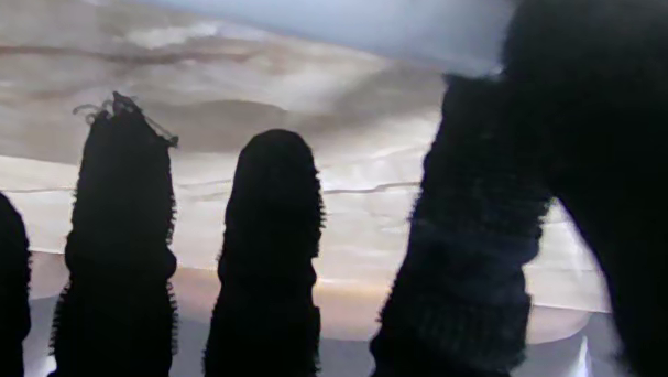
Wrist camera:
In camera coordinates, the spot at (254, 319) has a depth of 107 mm.
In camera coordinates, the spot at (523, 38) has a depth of 82 mm.
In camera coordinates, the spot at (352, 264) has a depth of 310 mm.
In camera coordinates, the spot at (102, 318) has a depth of 89 mm.
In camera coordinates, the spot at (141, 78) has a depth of 106 mm.
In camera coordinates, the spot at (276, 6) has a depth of 77 mm.
